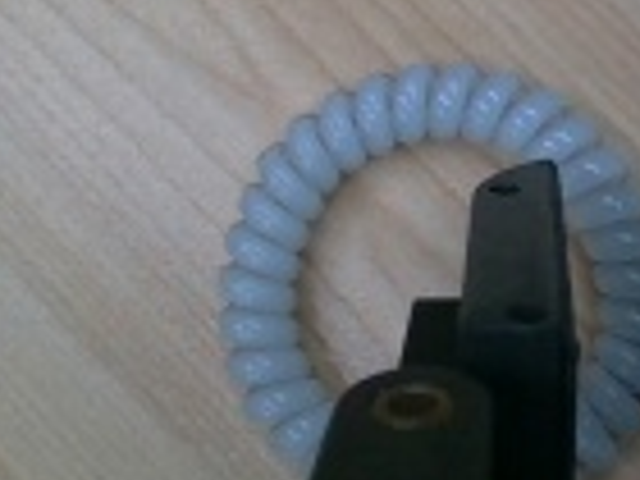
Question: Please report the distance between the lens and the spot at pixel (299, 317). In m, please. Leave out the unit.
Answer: 0.127

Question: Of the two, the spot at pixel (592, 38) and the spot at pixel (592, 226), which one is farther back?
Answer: spot at pixel (592, 38)

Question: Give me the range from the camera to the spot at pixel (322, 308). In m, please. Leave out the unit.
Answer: 0.126

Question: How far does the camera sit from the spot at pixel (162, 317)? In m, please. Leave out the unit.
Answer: 0.132

